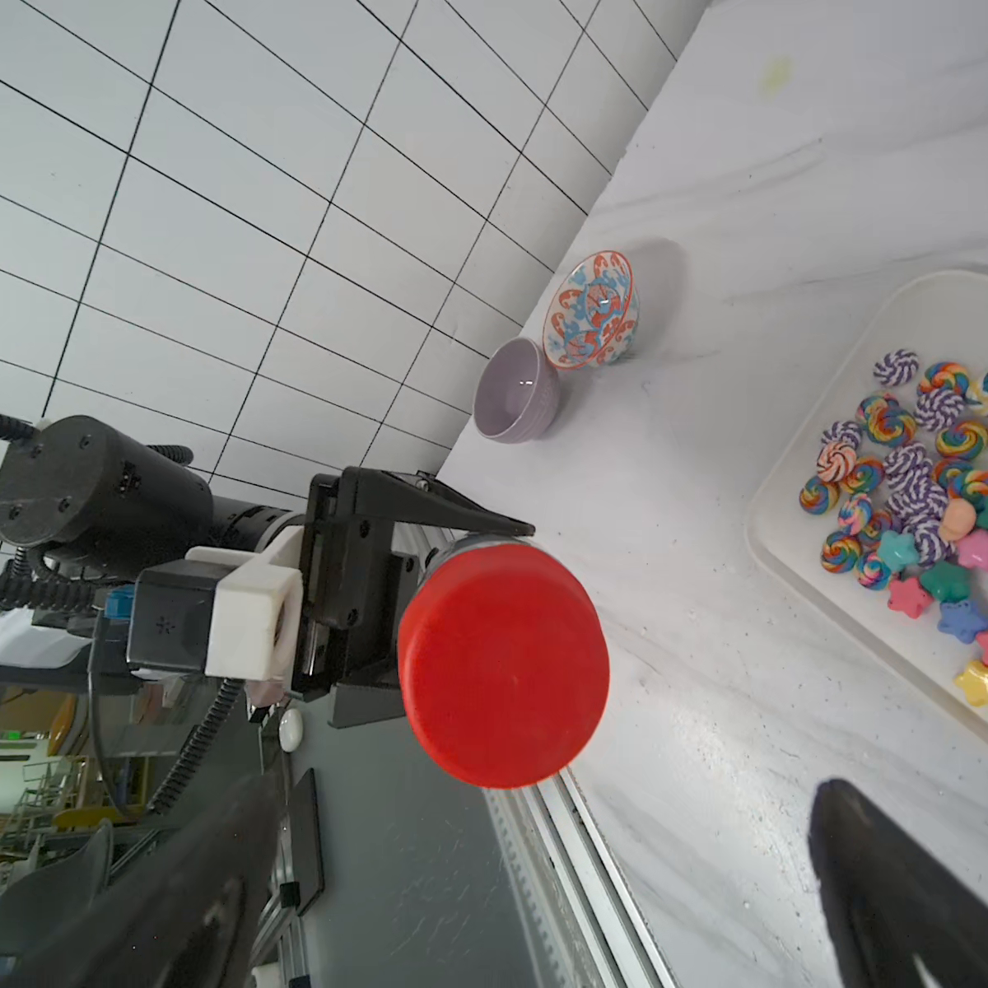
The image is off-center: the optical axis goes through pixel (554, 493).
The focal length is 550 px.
Roughly where is the lid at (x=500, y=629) relative to the camera, in centimeters? Use x right, y down, z forward for the axes and give x, y, z.
[-1.2, 3.8, 16.6]

